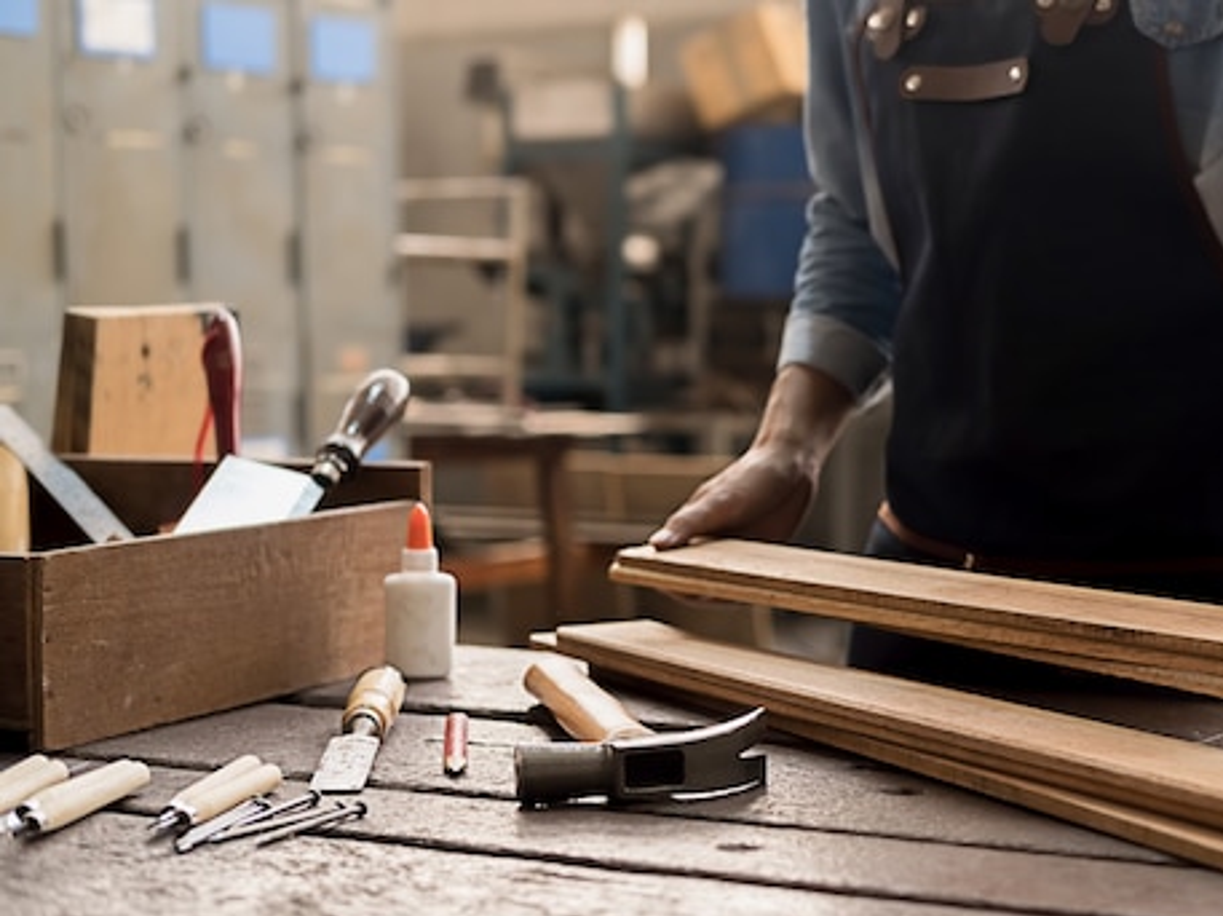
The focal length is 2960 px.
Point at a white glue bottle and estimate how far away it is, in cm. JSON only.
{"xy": [421, 606], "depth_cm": 207.5}
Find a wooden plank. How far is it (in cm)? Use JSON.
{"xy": [1093, 614], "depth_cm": 179.5}
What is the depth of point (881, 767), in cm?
181.3
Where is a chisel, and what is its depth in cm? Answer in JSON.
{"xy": [220, 791], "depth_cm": 169.9}
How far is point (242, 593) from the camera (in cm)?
198.4
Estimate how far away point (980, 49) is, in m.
2.134
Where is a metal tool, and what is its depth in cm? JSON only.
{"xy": [627, 748], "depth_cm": 171.5}
